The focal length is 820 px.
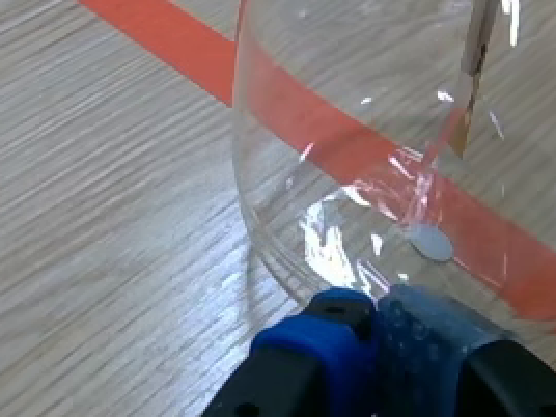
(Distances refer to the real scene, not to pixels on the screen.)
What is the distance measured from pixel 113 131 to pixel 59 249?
0.134 ft

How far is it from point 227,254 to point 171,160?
35 mm

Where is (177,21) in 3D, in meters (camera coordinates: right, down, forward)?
(-0.030, -0.055, 0.253)

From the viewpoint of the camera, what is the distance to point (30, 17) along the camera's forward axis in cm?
25.6

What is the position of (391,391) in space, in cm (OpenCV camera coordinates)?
(2.0, 3.3, 14.5)

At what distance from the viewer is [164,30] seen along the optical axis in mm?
250

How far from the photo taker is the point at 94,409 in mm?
166

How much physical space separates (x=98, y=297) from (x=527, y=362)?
4.03 inches

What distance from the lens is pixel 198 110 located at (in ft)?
0.741

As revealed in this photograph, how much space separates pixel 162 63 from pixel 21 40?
0.144 ft

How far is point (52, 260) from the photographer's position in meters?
0.193

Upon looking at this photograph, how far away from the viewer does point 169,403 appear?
16.7 centimetres

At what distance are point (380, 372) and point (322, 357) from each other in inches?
1.00

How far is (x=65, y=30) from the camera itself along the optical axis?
251 mm

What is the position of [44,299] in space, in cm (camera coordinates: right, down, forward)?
(-5.2, 2.1, 18.5)

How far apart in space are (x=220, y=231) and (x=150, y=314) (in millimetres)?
28

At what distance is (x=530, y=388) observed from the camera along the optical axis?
110 mm

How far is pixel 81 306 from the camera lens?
184 mm
